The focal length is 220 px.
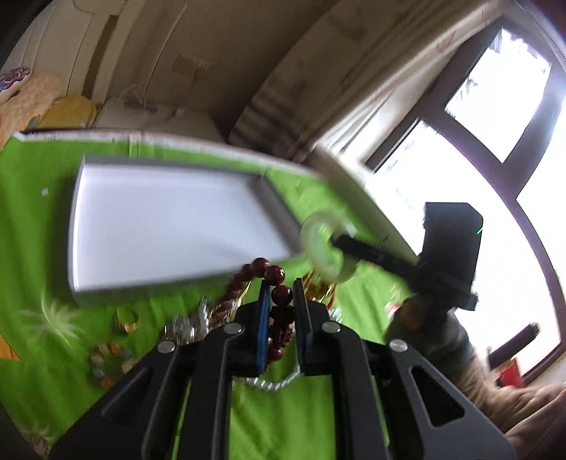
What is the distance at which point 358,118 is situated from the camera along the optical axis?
2.237 ft

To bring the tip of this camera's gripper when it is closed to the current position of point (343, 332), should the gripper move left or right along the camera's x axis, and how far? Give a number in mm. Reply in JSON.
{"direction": "right", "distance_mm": 22}

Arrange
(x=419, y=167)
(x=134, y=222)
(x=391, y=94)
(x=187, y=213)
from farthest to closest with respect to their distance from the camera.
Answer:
(x=419, y=167) > (x=391, y=94) > (x=187, y=213) > (x=134, y=222)

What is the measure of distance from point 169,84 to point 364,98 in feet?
2.584

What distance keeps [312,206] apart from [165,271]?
33.4 cm

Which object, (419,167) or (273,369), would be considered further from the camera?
(419,167)

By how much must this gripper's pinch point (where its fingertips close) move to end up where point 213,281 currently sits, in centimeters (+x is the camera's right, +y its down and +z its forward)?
(-6.4, 1.0, 6.2)

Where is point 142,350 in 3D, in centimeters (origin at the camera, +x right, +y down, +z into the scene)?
(-10.8, 9.0, 12.5)

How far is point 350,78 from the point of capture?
0.581 m

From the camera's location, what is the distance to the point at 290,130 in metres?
0.771

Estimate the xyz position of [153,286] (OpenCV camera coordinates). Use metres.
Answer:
(-0.100, 0.041, 0.145)

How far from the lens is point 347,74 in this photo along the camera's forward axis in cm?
59.4

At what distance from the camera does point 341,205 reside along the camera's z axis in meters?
0.566

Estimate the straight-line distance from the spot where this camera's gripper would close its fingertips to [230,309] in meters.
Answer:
0.042

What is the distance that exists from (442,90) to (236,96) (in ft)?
3.369

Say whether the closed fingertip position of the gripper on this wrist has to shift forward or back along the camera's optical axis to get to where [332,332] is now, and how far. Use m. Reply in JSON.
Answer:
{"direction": "back", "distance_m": 0.060}

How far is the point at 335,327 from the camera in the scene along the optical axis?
0.240 feet

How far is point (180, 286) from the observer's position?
168 mm

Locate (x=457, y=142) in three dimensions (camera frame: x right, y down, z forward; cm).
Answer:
(80.2, -41.6, 69.1)

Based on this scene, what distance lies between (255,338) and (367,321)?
28.3 centimetres

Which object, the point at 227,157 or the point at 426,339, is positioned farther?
the point at 227,157

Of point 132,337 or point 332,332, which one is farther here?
point 132,337

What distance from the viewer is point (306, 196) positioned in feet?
1.558

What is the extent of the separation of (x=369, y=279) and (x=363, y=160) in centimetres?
75.0

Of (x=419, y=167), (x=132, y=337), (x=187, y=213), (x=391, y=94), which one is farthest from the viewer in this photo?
(x=419, y=167)

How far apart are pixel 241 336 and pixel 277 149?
81.4 cm

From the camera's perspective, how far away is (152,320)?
5.78 inches
